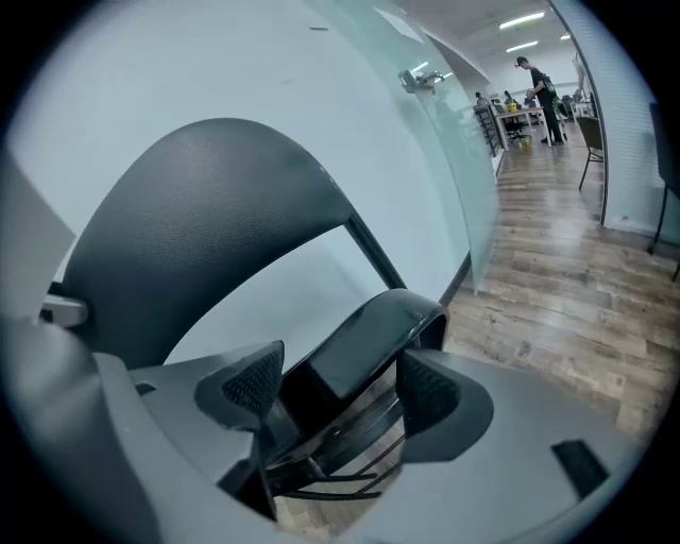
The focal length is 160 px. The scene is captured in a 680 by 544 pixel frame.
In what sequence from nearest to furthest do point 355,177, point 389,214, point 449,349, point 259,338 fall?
point 259,338 < point 355,177 < point 389,214 < point 449,349

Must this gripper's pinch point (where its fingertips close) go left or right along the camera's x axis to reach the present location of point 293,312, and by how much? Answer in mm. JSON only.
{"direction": "left", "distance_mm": 112}

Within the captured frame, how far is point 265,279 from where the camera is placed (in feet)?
1.146

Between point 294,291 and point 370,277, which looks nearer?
point 294,291

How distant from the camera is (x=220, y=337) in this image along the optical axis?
31.3 cm

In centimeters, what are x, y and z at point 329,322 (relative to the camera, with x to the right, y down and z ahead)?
(-3.0, 15.4, 45.0)

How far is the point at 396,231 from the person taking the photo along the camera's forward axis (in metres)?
0.515

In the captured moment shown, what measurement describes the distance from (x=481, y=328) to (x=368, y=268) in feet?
2.164

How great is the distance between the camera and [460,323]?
0.677 meters

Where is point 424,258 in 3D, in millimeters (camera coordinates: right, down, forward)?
(348, -44, 617)

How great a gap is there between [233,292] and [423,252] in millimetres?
657

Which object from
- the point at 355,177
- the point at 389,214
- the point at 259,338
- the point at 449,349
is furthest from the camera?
the point at 449,349

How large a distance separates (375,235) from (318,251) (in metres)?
0.189

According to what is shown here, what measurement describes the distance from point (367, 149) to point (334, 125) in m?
0.118

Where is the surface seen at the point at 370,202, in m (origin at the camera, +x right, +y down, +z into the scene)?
(0.088, -0.198, 0.448)

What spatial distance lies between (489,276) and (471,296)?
0.611 feet

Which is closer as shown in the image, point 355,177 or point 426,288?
point 355,177

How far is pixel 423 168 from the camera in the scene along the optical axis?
0.537m

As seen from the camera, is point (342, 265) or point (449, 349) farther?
point (449, 349)

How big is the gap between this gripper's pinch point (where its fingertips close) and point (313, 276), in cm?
30.7

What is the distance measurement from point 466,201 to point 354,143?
1.651 ft

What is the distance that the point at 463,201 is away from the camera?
0.510 meters

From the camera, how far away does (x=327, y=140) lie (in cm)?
35.6

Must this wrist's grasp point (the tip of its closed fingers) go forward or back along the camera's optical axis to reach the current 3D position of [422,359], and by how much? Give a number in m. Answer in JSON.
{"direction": "back", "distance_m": 0.045}

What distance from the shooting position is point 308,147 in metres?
0.338

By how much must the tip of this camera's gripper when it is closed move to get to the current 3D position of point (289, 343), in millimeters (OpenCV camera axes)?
(-131, 149, 294)

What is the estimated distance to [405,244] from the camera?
547 mm
